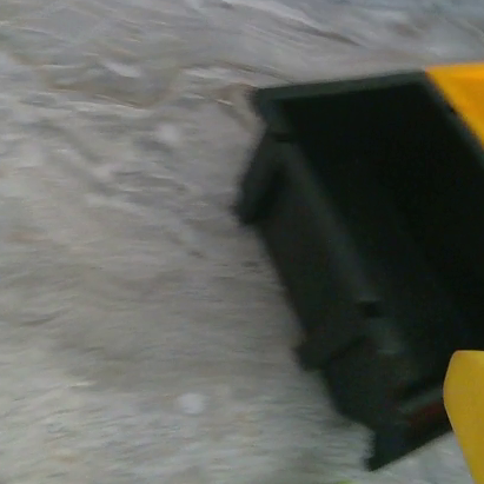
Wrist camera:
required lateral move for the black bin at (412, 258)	right
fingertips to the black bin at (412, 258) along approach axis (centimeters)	18.0
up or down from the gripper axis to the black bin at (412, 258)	down
